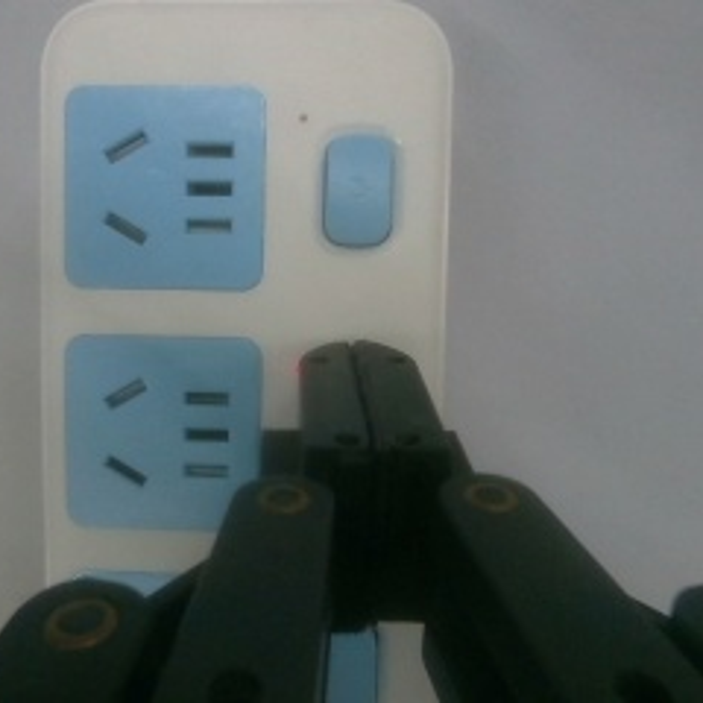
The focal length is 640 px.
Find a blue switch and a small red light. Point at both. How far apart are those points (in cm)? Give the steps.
Blue switch: at (358, 188), depth ≈ 10.5 cm
Small red light: at (300, 370), depth ≈ 10.8 cm
Offset in the image plane ≈ 3.2 cm
Depth offset = 10.8 - 10.5 = 0.3 cm
Distance = sqrt(offset in the image plane^2 + depth offset^2) = sqrt(3.2^2 + 0.3^2) = 3.2 cm
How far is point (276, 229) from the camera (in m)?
0.108
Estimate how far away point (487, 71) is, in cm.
13.2
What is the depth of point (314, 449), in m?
0.075
